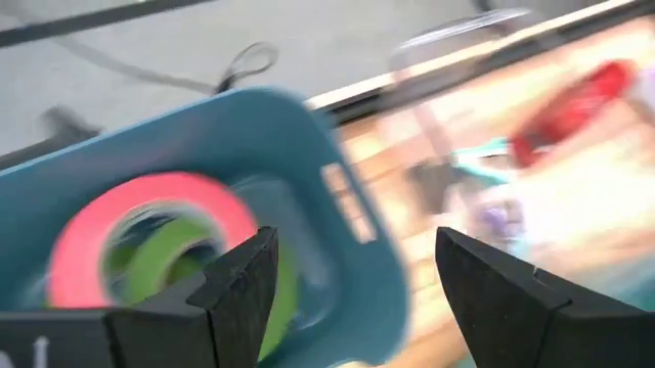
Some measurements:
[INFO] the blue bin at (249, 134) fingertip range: 0.166 m.
